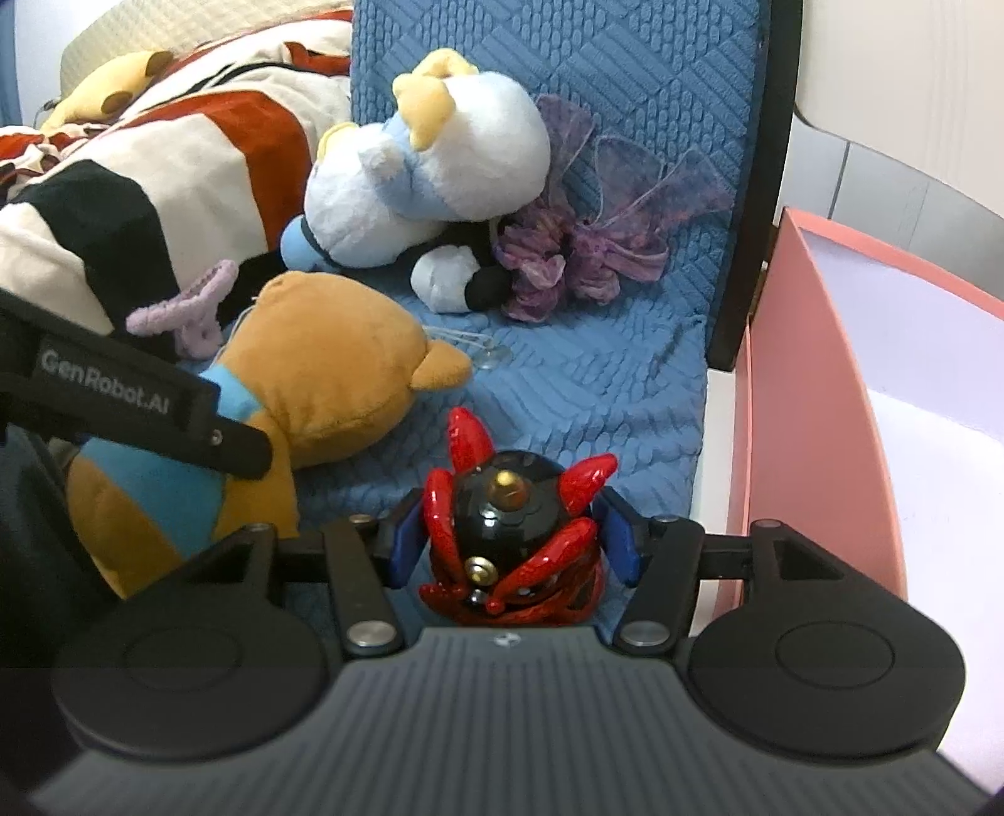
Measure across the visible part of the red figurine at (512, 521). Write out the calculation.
Real size ~ 4.4 cm
Edges: (424, 512), (597, 531)
Apparent size = sqrt((597 - 424)**2 + (531 - 512)**2) = 174 px
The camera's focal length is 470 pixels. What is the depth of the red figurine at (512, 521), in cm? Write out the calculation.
Distance = focal length * real size / apparent size = 470 * 4.4 / 174 = 11.9 cm
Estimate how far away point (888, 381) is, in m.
0.258
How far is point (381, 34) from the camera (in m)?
0.288
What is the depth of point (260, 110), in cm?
32.8
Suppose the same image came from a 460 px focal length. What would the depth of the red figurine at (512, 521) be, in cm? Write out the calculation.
Distance = focal length * real size / apparent size = 460 * 4.4 / 174 = 11.6 cm
